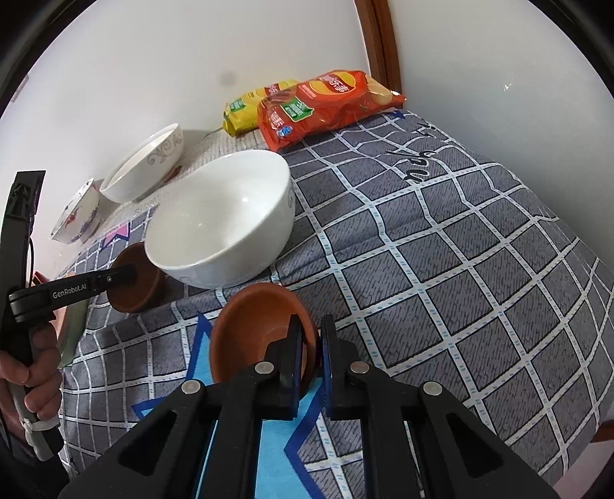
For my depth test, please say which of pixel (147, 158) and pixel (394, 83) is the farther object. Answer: pixel (394, 83)
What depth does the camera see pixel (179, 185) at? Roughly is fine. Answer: ~182 mm
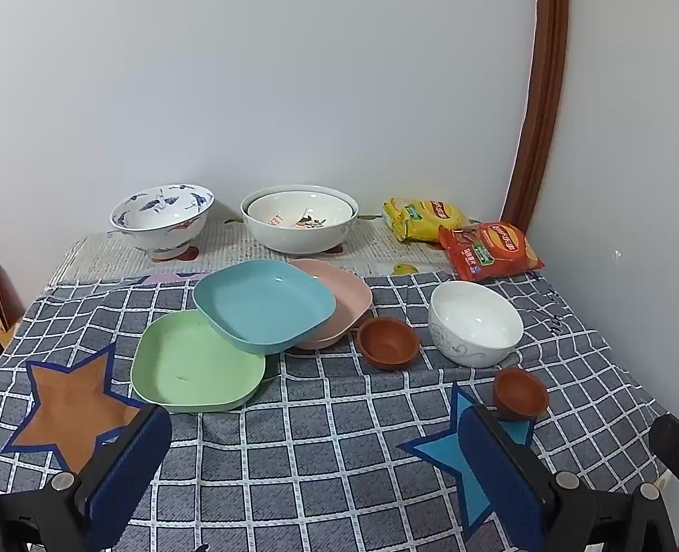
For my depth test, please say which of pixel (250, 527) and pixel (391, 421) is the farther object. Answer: pixel (391, 421)
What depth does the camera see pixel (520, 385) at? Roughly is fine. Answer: ~345 mm
